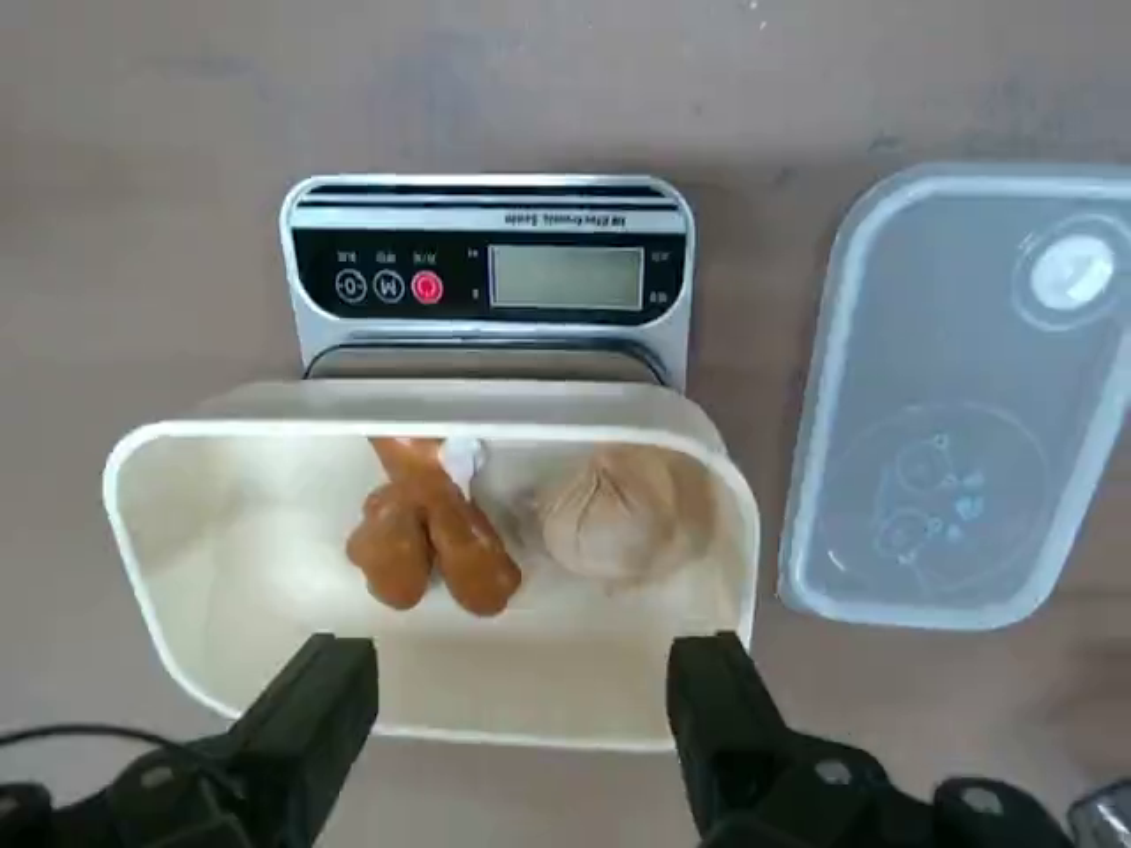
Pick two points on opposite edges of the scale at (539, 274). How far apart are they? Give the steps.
Actual size ≈ 14.7 cm
Edge pixels: (286, 270), (691, 285)
Size in the image = √((691 − 286)² + (285 − 270)²) = 405 px
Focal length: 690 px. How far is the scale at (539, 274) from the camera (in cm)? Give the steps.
Depth = focal length × actual size ÷ size in the image = 690 × 14.7 ÷ 405 = 25.0 cm
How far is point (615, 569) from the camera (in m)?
0.249
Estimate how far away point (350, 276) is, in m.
0.249
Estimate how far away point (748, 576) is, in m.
0.195
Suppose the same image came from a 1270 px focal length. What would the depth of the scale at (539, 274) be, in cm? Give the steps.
Depth = focal length × actual size ÷ size in the image = 1270 × 14.7 ÷ 405 = 46.1 cm
